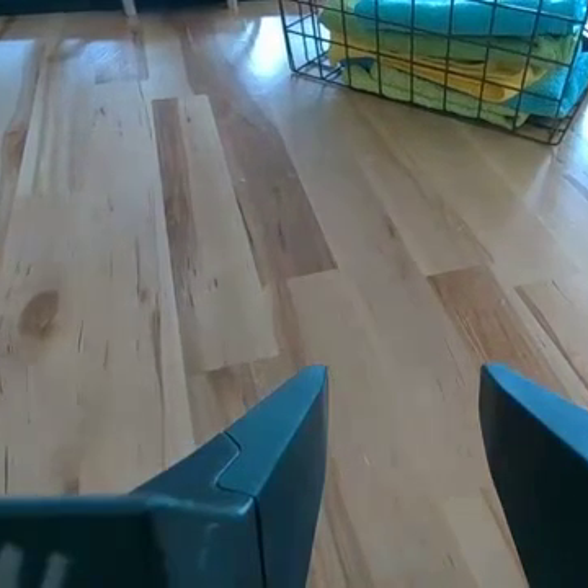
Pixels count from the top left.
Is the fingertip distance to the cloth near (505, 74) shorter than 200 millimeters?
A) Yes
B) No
B)
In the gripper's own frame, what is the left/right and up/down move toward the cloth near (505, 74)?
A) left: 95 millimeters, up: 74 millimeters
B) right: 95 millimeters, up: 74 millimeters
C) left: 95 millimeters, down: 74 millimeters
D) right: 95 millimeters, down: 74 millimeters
B)
